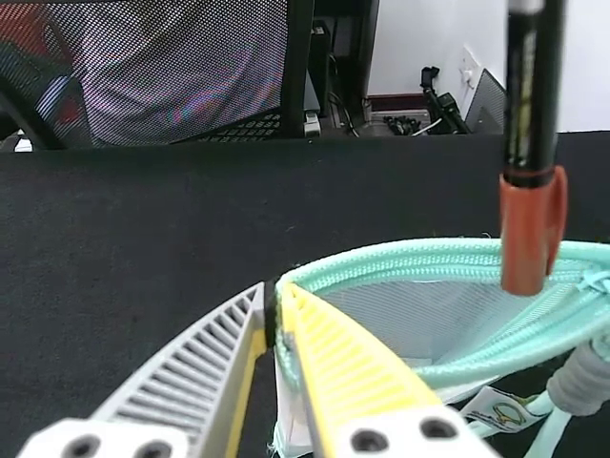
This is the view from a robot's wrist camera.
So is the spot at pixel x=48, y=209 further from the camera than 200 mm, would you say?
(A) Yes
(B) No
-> A
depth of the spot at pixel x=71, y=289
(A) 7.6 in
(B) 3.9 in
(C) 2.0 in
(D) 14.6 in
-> D
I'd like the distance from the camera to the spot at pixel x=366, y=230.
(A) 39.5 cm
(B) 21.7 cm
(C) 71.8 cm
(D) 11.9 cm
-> A
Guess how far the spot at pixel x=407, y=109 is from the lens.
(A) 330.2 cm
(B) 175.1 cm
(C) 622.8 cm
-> B
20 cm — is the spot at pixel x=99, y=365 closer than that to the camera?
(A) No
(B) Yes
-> A
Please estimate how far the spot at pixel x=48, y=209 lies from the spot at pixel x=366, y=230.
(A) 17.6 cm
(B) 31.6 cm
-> B
